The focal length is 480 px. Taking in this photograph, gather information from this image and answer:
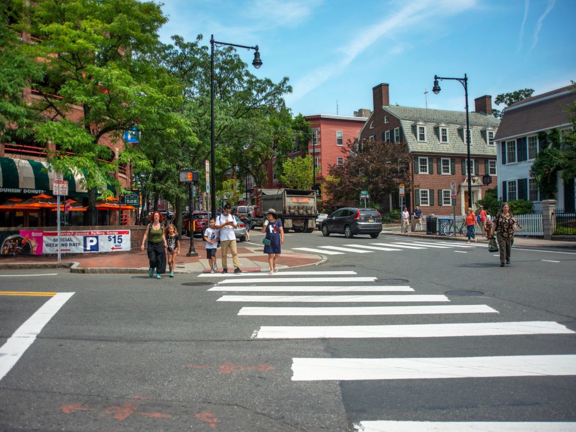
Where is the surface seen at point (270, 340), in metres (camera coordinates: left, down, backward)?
(0.22, 1.57, -6.08)

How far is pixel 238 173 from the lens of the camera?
191 feet

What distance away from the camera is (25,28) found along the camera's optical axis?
59.8ft

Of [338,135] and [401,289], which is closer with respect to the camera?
[401,289]

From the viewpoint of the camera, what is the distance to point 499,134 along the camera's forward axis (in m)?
36.7

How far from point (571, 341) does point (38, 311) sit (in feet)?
25.3

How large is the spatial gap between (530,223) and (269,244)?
18456 mm

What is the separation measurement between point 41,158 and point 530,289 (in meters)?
26.6

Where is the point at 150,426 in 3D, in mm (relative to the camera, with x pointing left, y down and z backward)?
(1041, 1601, -3655)

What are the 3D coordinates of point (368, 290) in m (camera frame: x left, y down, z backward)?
(-1.66, 1.52, -9.96)

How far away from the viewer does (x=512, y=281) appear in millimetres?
10524

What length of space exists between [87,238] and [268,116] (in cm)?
2059

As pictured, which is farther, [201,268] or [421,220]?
[421,220]

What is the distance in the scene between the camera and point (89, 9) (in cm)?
1798

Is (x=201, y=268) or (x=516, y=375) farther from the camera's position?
(x=201, y=268)

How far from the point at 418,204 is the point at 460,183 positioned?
5.76 m

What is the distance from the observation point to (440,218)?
31.1m

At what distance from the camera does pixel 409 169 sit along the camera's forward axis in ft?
146

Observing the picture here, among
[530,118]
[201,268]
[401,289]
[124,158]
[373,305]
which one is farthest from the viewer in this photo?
[530,118]

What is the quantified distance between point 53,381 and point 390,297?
6.16 metres

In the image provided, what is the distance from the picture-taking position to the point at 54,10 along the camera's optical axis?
1788 centimetres

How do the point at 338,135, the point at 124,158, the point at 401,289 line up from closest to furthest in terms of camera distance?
the point at 401,289
the point at 124,158
the point at 338,135

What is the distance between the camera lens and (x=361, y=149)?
43806 millimetres
